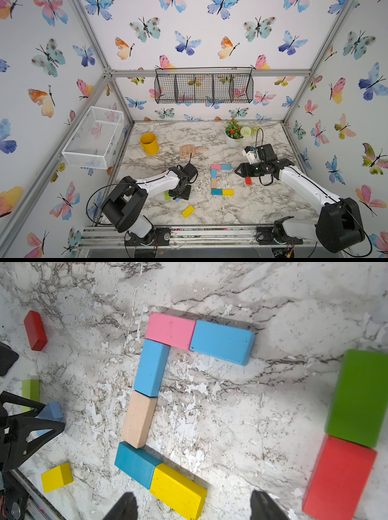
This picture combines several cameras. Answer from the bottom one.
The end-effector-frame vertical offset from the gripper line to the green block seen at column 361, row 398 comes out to 2.0 cm up.
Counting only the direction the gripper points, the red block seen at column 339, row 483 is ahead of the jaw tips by 4.1 cm.
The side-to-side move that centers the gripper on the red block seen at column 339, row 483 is 10.8 cm right.
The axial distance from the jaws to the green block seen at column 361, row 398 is 6.2 cm.
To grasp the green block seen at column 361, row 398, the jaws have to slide right.
